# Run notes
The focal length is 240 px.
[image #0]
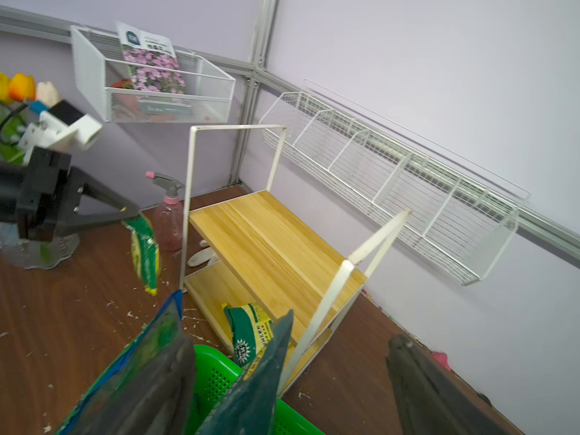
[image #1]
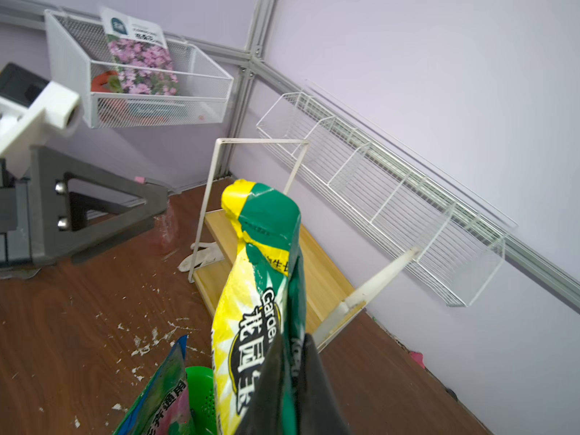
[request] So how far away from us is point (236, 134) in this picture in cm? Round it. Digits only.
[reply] 83
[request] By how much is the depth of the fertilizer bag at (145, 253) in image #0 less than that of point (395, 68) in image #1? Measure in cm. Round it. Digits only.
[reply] 22
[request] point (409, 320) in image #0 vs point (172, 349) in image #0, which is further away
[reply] point (409, 320) in image #0
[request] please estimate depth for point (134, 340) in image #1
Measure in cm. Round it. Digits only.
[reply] 46
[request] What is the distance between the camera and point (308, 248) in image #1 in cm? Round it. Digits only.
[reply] 52
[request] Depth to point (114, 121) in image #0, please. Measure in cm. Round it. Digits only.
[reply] 43
